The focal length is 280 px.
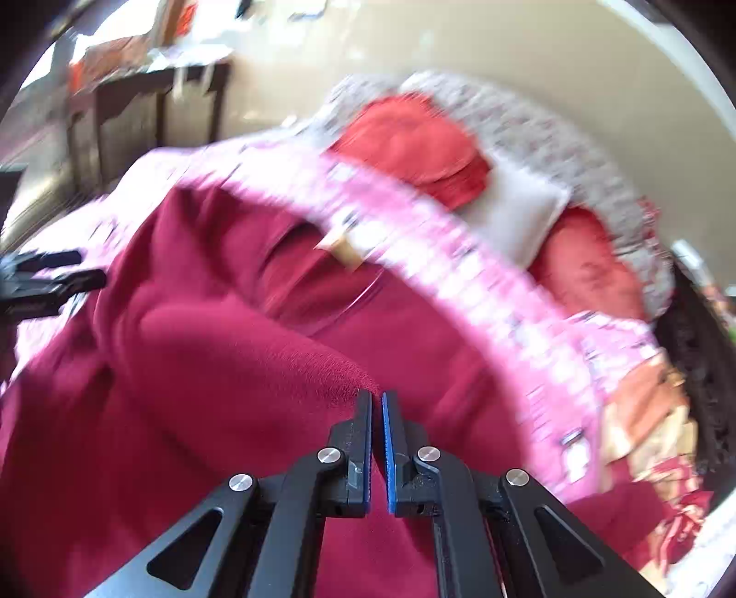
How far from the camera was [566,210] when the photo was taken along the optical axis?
0.61 meters

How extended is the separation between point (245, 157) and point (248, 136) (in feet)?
1.72

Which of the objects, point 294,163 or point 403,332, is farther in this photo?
point 294,163

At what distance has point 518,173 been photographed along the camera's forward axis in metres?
0.57

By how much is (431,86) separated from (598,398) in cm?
88.0

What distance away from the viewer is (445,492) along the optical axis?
60mm

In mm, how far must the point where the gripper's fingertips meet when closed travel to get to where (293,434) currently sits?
51

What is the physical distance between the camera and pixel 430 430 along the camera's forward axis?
16.7 centimetres

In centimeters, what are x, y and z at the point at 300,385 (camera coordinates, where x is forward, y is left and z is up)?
(14.3, 3.6, -3.0)

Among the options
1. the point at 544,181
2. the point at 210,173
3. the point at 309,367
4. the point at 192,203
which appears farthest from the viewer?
the point at 544,181

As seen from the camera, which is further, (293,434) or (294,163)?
(294,163)

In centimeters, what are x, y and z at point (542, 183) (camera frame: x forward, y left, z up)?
(57.7, -45.2, 37.8)

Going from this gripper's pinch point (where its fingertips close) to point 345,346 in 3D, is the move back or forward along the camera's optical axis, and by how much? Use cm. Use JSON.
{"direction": "forward", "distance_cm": 7.0}

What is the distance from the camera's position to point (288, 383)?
0.472 feet

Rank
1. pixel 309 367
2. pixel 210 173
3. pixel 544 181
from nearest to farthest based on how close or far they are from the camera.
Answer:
pixel 309 367
pixel 210 173
pixel 544 181

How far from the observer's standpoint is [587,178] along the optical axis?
553 millimetres

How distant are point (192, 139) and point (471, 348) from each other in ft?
7.06

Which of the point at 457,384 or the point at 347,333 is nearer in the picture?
the point at 457,384

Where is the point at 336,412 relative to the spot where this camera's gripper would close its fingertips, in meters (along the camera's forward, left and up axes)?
(0.012, 0.019, -0.007)

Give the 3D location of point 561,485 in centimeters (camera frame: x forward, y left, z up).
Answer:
(17.9, -16.9, -13.9)

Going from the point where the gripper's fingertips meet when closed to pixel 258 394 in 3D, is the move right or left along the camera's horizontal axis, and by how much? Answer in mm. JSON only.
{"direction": "left", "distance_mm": 63}

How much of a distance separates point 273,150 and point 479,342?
0.38m

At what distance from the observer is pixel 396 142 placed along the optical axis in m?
0.55

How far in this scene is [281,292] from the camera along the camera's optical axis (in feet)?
0.70

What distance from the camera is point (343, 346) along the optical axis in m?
0.20

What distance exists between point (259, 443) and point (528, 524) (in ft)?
0.47

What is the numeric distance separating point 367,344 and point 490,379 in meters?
0.09
